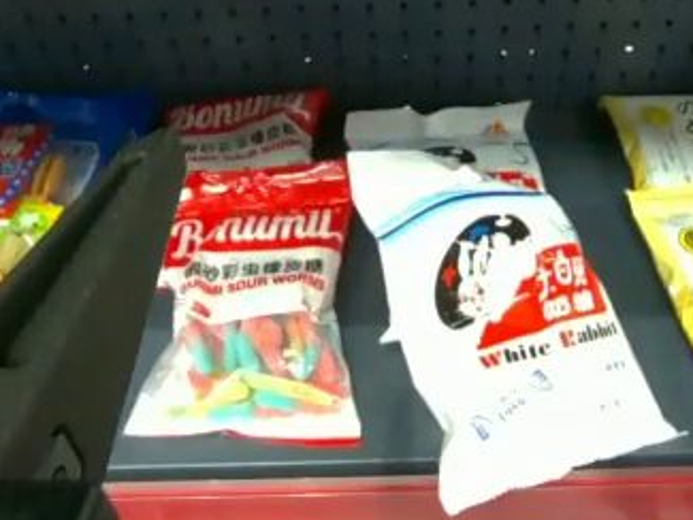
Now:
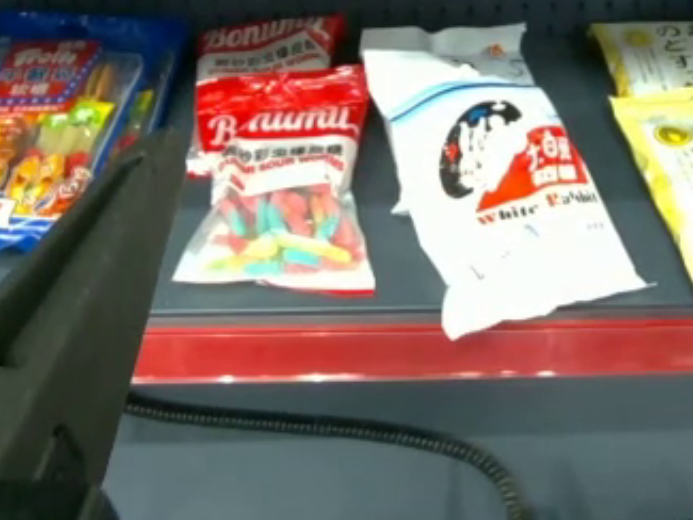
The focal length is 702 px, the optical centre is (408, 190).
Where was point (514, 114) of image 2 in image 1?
[522, 231]
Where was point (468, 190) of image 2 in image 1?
[468, 320]
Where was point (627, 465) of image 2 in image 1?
out of view
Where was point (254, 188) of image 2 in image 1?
[222, 315]
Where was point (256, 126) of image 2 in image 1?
[225, 235]
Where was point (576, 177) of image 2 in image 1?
[593, 306]
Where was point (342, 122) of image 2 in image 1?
[323, 230]
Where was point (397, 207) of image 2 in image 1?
[386, 335]
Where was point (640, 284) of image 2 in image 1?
[669, 433]
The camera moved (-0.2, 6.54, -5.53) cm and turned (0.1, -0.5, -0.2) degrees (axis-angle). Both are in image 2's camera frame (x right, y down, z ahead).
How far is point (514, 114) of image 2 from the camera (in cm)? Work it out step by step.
Match in image 1: (522, 231)
Lens distortion: small
Corrected for the turn = (522, 231) rotated by (-0.1, 0.5, 0.2) degrees = (528, 233)
Parallax in y = 233 - 114 = 119 px
Pixels from centre = 233 - 190 = 43 px
Depth = (focal length · move down - pixels from centre · move ahead) / parallax = (702 · 6.54 - 43 · (-5.53)) / 119 = (4591.08 - (-237.79)) / 119 = 4828.87 / 119 = 40.6 cm
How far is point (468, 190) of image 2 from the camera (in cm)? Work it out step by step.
Match in image 1: (468, 320)
Lens distortion: small
Corrected for the turn = (468, 320) rotated by (-0.1, 0.5, 0.2) degrees = (474, 322)
Parallax in y = 322 - 190 = 132 px
Pixels from centre = 322 - 190 = 132 px
Depth = (focal length · move down - pixels from centre · move ahead) / parallax = (702 · 6.54 - 132 · (-5.53)) / 132 = (4591.08 - (-729.96)) / 132 = 5321.04 / 132 = 40.3 cm
